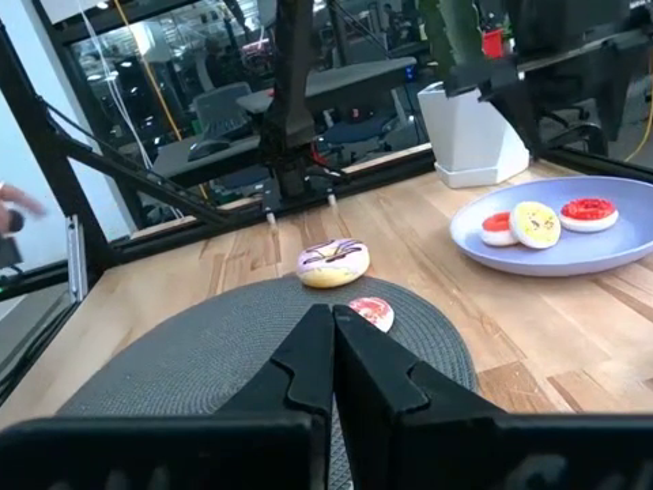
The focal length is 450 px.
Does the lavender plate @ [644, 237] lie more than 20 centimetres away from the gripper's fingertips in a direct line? Yes.
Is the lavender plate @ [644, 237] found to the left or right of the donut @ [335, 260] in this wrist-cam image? Right.
